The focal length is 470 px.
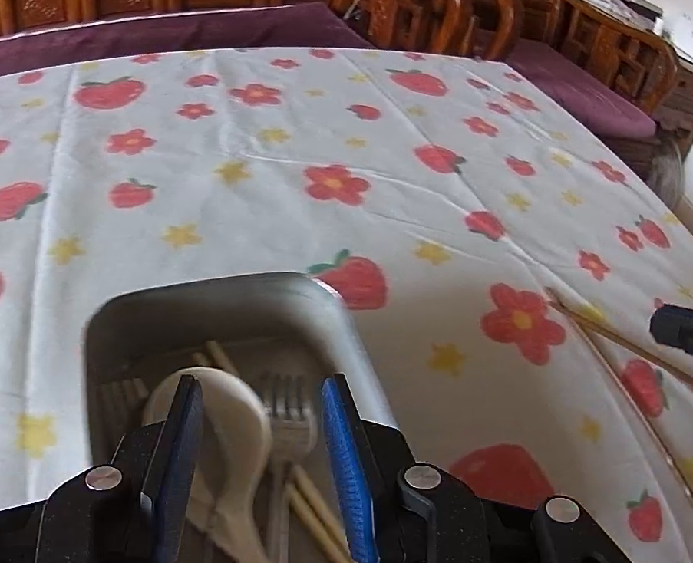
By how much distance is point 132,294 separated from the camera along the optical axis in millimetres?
203

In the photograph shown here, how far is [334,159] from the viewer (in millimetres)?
409

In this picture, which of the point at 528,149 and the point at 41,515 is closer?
the point at 41,515

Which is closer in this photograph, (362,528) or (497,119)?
(362,528)

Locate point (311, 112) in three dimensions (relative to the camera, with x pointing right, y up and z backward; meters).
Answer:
(-0.033, 0.174, -0.463)

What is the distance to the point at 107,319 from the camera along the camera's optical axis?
0.642 feet

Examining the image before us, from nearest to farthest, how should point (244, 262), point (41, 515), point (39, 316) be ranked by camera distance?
point (41, 515), point (39, 316), point (244, 262)

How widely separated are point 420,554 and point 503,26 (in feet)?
3.03

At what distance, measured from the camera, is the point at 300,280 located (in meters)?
0.23

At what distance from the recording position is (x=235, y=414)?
201mm

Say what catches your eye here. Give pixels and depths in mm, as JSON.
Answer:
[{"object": "metal tray", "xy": [112, 333], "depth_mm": 202}, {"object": "metal fork", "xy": [285, 425], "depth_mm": 231}, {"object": "flowered cloth", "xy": [227, 164], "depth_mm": 374}]

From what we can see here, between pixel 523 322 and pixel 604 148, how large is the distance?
0.42 m

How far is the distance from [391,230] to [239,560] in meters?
0.26

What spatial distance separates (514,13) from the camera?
74.7 centimetres

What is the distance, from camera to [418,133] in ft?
1.56

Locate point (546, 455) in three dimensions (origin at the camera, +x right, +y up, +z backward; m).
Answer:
(0.123, -0.102, -0.250)

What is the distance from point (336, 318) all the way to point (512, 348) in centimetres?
14.0

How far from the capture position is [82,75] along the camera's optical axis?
18.00 inches
